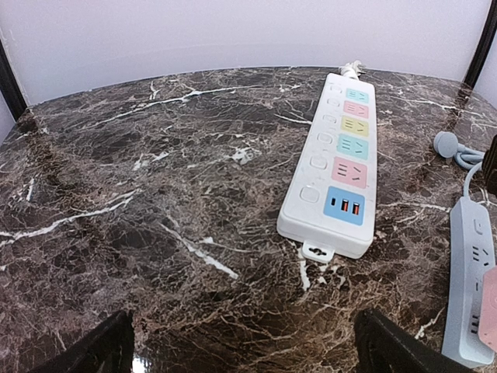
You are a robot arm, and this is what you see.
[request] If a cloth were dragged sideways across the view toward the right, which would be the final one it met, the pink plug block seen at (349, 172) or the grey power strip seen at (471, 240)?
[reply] The grey power strip
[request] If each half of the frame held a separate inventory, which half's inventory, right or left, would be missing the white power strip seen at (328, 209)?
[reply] Left
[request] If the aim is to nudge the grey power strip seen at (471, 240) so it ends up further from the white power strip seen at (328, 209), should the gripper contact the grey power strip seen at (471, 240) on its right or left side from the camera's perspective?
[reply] Left
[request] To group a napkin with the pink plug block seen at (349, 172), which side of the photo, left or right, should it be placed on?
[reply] Right
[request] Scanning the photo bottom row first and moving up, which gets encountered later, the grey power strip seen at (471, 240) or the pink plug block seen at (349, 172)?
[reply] The pink plug block
